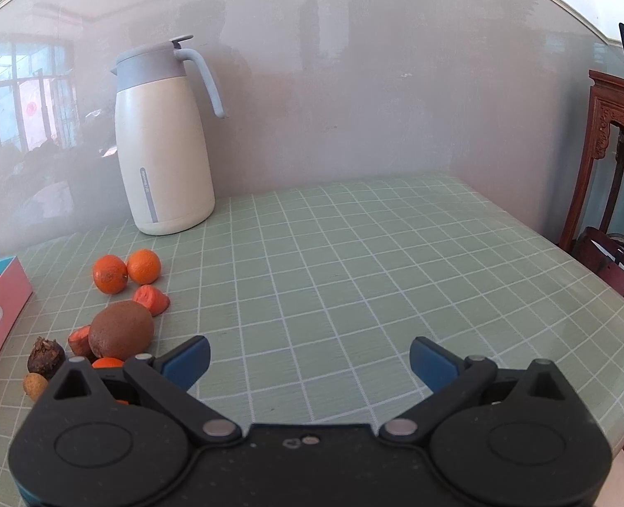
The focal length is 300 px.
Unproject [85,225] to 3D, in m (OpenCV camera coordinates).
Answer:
(-0.420, -0.057, 0.457)

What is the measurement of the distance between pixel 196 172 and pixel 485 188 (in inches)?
24.16

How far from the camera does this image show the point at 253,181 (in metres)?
0.508

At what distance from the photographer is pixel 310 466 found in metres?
0.045

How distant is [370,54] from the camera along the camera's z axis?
442mm

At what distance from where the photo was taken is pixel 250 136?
470mm

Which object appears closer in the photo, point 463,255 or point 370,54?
point 463,255

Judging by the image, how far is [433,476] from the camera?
0.132ft

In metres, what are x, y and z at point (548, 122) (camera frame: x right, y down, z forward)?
(0.630, -0.360, 0.584)

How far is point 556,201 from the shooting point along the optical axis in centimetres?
72.1

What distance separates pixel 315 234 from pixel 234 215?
130 mm

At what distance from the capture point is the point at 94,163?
0.415 m

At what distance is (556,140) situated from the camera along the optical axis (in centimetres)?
61.7

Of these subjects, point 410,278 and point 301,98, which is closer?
point 410,278

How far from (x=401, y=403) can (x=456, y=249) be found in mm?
213

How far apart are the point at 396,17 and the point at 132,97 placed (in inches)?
17.63

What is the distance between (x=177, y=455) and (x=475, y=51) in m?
0.714

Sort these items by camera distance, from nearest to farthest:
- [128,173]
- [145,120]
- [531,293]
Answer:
[531,293] < [145,120] < [128,173]

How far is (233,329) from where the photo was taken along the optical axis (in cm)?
24.3

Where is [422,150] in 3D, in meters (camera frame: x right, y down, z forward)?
(0.215, -0.203, 0.551)

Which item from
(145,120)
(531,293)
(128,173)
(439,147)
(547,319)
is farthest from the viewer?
(439,147)

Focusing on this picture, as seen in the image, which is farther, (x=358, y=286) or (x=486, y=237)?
(x=486, y=237)

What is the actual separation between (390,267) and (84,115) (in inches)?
20.68
